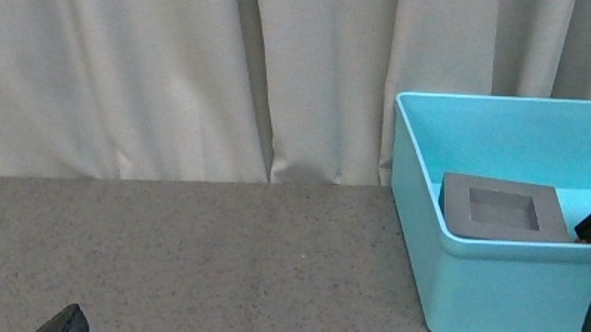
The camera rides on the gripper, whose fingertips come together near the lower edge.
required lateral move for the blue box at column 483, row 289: Right
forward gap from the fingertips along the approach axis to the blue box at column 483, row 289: 26cm
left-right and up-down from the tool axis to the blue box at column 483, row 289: 14cm to the right and 19cm down
